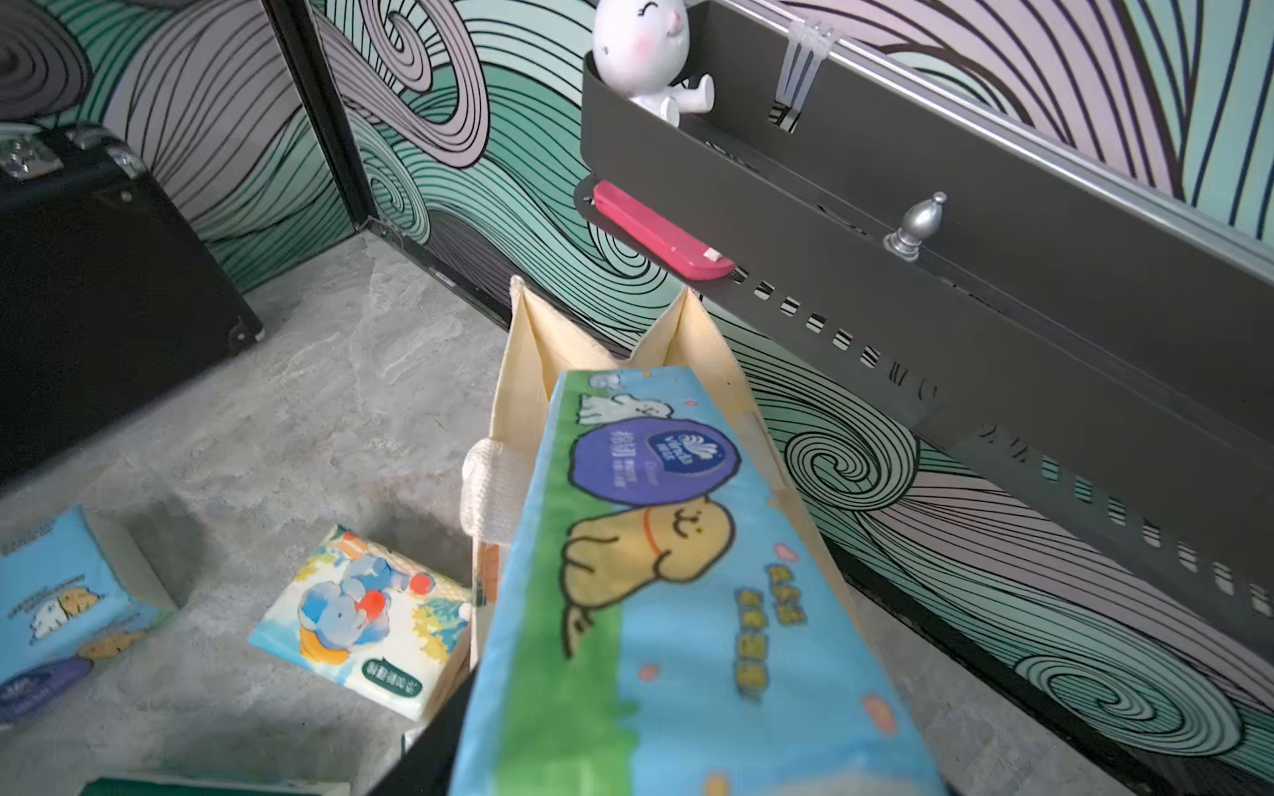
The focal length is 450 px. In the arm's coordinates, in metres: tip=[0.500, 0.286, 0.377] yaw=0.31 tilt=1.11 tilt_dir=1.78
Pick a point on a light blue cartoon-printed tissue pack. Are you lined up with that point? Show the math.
Light blue cartoon-printed tissue pack: pixel (662, 586)
Where the gripper would land if lowered straight down: (652, 648)
Error right in the image ~ -0.003 m
Error up in the image ~ 0.005 m
Image right, in the arm's axes = (cos(yaw), sin(yaw)) = (cos(0.31), sin(0.31)) = (0.952, 0.305)
Image up, in the arm's axes = (-sin(yaw), cos(yaw)) = (-0.305, 0.952)
Move = error right * image right + error up * image up = -0.003 * (0.952, 0.305) + 0.005 * (-0.305, 0.952) = (-0.004, 0.004) m
New position = tip + move = (0.500, 0.286) + (-0.004, 0.004) = (0.496, 0.290) m
Length of the move = sqrt((-0.004)**2 + 0.004**2) = 0.006 m
Lined up (within 0.02 m)? 0.006 < 0.02, so yes
